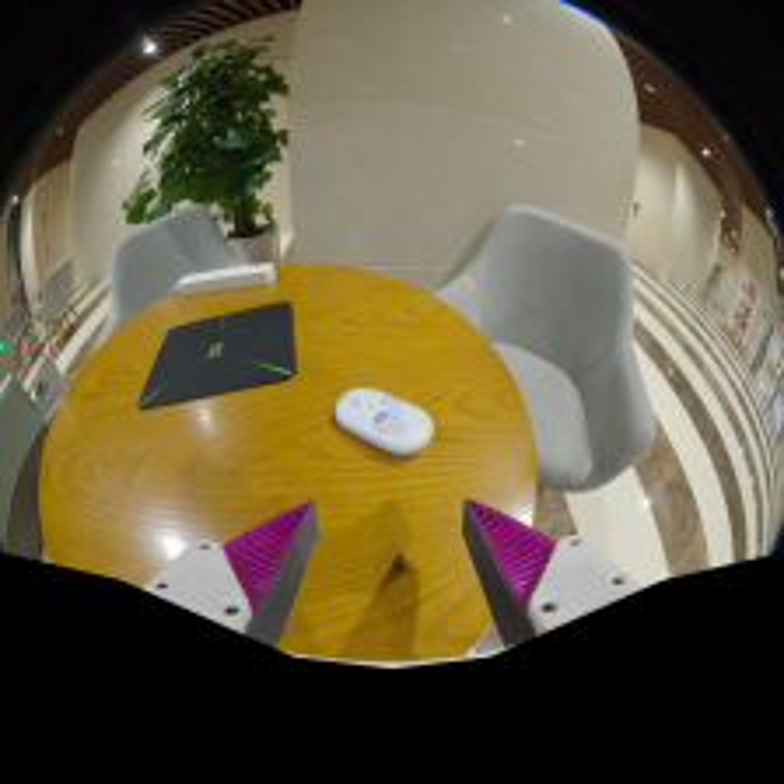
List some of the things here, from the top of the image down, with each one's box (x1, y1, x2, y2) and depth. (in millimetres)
gray armchair: [434, 206, 654, 490]; 872 mm
white rectangular box: [175, 262, 276, 294]; 537 mm
black mouse pad: [140, 301, 298, 410]; 416 mm
white oval case: [336, 388, 434, 455]; 317 mm

